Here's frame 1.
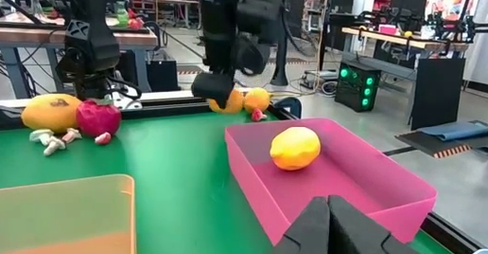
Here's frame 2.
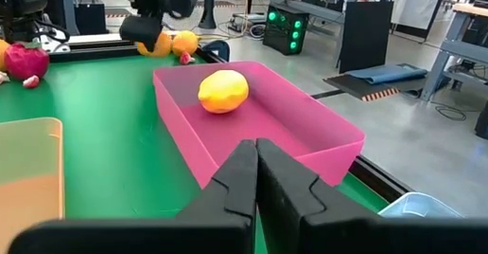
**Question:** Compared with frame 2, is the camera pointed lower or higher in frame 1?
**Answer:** higher

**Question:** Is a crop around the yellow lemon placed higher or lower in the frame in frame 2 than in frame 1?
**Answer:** higher

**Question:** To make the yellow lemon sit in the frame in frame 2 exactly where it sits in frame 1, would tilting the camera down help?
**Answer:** no

